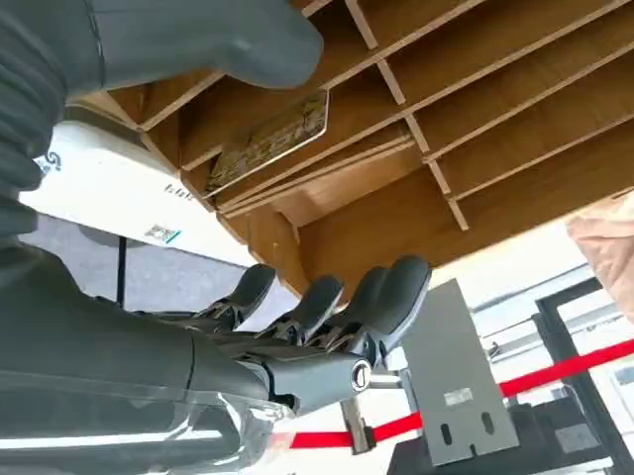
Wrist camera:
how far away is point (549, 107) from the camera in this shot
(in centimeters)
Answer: The camera is 19.4 cm from point (549, 107).
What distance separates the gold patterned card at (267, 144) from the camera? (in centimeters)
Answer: The camera is 16.1 cm from the gold patterned card at (267, 144).
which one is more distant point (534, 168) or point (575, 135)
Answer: Point (534, 168), by depth.
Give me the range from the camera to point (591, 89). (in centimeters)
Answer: The camera is 18.7 cm from point (591, 89).
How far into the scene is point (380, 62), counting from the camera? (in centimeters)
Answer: I'd say 16.5 cm.
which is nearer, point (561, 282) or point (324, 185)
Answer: Point (324, 185) is in front.
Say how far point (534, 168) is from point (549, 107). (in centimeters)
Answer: ~3.2 cm
